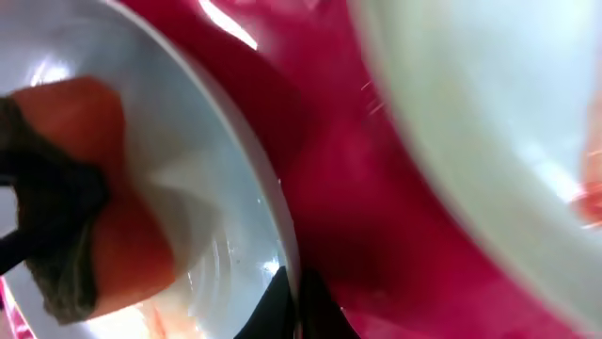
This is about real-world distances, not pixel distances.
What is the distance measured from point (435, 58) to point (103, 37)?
0.364ft

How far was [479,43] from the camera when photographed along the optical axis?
65mm

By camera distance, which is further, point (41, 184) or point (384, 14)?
point (41, 184)

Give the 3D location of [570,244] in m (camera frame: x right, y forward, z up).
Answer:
(0.059, 0.066, -0.017)

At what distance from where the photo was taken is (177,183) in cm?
10.7

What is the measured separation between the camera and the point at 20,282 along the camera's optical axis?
152mm

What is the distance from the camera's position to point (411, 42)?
0.232 ft

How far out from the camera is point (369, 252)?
8.7cm

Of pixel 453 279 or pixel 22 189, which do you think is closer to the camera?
pixel 453 279

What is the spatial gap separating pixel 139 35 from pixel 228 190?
0.06 m

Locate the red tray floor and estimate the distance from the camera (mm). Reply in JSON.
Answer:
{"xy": [376, 189], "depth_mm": 82}

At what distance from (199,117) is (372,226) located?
0.06 meters

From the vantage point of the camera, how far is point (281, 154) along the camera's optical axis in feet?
0.30

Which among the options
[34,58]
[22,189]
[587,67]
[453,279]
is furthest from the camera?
[34,58]

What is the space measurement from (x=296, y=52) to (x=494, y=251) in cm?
7.1

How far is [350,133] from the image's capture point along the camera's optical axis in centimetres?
8.2

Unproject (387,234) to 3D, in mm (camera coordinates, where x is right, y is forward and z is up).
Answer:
(24, 84, -18)

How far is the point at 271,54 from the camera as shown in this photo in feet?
0.28
